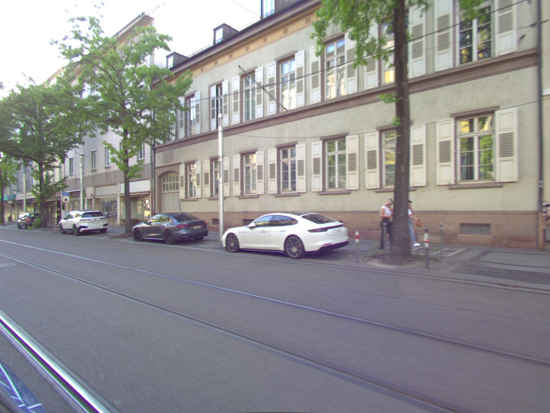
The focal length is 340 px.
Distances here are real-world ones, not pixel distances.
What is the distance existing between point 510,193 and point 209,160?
16295 millimetres

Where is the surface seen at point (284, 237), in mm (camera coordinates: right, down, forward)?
(308, 946, 10765)

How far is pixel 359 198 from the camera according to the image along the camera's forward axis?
48.9 ft

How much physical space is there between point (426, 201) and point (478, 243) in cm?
225

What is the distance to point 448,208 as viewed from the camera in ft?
41.0

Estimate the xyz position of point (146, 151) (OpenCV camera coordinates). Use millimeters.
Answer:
(-10174, -4200, 27307)

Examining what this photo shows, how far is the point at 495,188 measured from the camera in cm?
1151

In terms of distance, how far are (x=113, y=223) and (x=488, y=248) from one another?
97.8ft

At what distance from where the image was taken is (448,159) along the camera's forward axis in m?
12.4

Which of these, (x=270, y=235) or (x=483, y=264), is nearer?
(x=483, y=264)

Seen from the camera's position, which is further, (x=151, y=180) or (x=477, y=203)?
(x=151, y=180)

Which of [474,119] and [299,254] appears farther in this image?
[474,119]

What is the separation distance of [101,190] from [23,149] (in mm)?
7527

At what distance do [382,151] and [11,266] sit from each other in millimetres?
13413

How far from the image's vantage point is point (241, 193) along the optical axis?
20.0m

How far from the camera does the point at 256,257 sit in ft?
36.9

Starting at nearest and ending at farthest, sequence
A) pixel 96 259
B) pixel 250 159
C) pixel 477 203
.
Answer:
1. pixel 96 259
2. pixel 477 203
3. pixel 250 159

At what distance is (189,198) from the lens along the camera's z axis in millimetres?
24018

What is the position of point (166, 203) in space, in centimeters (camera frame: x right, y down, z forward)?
(-823, -20, 2613)

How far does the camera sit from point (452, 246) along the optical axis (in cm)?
1194

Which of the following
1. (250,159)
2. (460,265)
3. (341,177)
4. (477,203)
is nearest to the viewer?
(460,265)

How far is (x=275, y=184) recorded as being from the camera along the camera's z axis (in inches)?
713

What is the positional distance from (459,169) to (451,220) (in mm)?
1820
